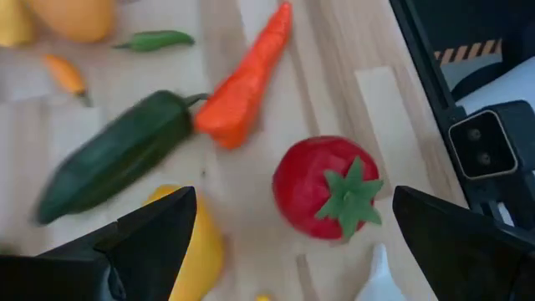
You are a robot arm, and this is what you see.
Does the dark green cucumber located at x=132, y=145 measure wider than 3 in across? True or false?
false
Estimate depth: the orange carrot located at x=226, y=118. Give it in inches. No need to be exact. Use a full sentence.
The orange carrot located at x=226, y=118 appears at a camera distance of 7 in.
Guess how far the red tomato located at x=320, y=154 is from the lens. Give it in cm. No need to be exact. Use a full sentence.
In camera coordinates, the red tomato located at x=320, y=154 has a depth of 16 cm.
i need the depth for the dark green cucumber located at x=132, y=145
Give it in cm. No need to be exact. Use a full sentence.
Looking through the camera, the dark green cucumber located at x=132, y=145 is about 19 cm away.
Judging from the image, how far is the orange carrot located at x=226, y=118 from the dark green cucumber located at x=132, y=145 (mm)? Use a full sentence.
Between the orange carrot located at x=226, y=118 and the dark green cucumber located at x=132, y=145, the distance is 69 mm.
